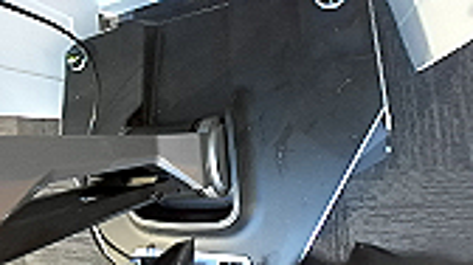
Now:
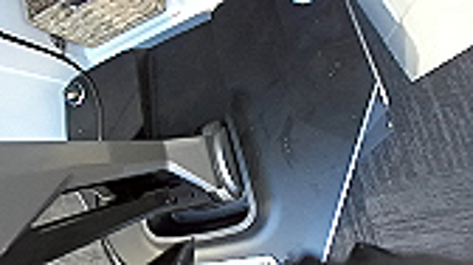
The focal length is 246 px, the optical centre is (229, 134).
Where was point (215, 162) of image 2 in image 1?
[207, 159]
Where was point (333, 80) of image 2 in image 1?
[341, 96]
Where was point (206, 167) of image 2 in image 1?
[197, 165]
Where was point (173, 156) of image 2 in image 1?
[164, 152]
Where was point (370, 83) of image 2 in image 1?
[376, 107]
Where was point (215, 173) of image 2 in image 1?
[204, 170]
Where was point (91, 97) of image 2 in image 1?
[93, 64]
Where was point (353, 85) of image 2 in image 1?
[359, 105]
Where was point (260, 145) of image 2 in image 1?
[255, 147]
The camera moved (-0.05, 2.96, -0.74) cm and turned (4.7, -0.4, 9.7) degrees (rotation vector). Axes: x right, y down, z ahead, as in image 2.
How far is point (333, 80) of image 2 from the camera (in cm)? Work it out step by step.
In image 1: (341, 96)
Lens distortion: small
Corrected for the turn = (341, 96) rotated by (-4.7, 0.4, -9.7) degrees = (335, 98)
Disparity in y = 98 - 80 = 18 px
Pixels from centre = 98 - 134 = -36 px
Depth = (focal length * move down - pixels from centre * move ahead) / disparity = (246 * 2.96 - (-36) * (-0.74)) / 18 = (728.16 - 26.64) / 18 = 701.52 / 18 = 39.0 cm
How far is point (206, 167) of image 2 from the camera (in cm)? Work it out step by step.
In image 1: (197, 165)
Lens distortion: small
Corrected for the turn = (197, 165) rotated by (-4.7, 0.4, -9.7) degrees = (206, 191)
Disparity in y = 191 - 167 = 24 px
Pixels from centre = 191 - 134 = 57 px
Depth = (focal length * move down - pixels from centre * move ahead) / disparity = (246 * 2.96 - 57 * (-0.74)) / 24 = (728.16 - (-42.18)) / 24 = 770.34 / 24 = 32.1 cm
